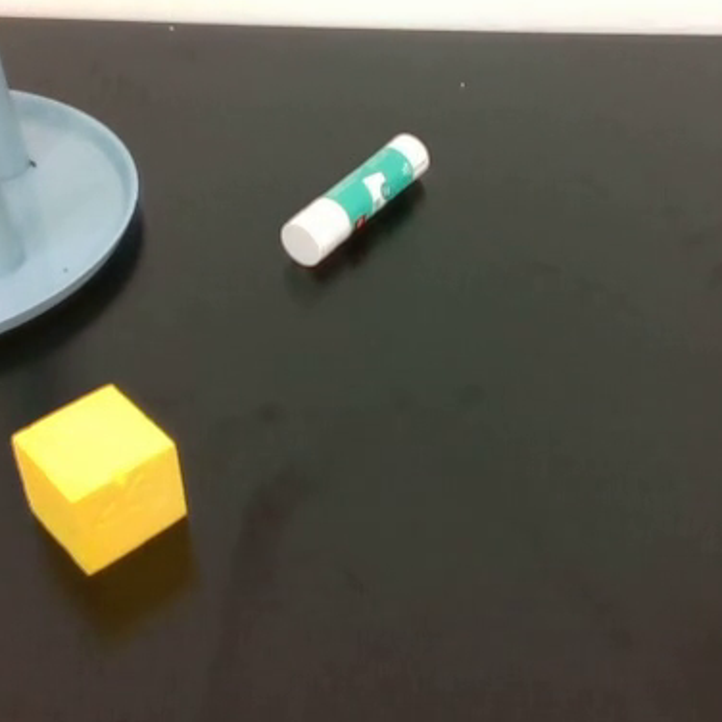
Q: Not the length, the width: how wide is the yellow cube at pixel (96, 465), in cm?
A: 4.8
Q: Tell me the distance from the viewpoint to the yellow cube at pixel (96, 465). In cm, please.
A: 33.7
